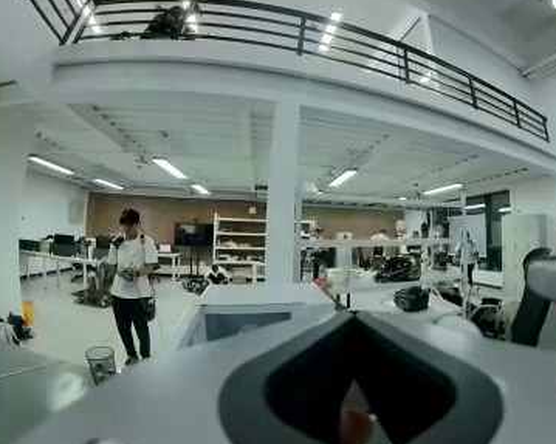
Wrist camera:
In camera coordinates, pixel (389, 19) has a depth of 316 cm.
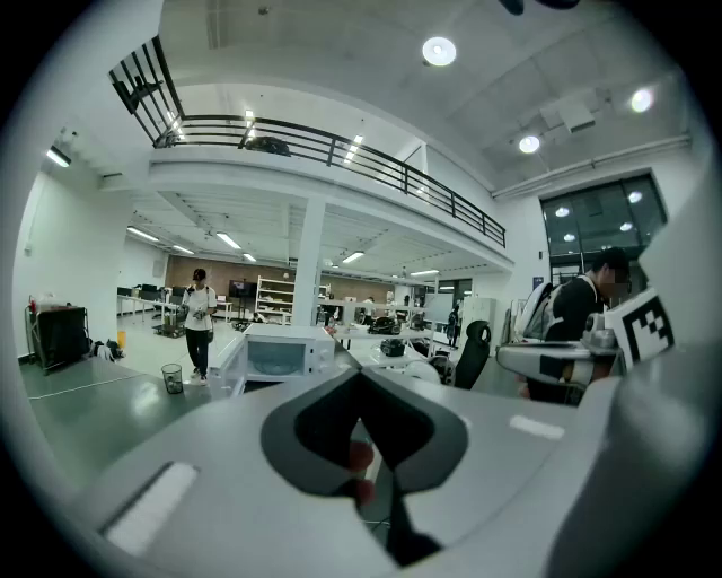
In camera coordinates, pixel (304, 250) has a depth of 173 cm.
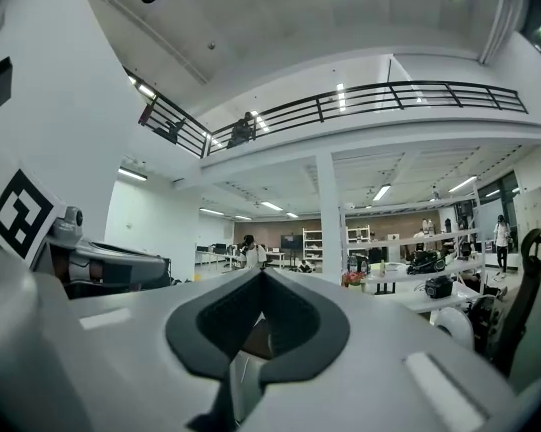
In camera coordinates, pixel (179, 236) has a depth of 351 cm.
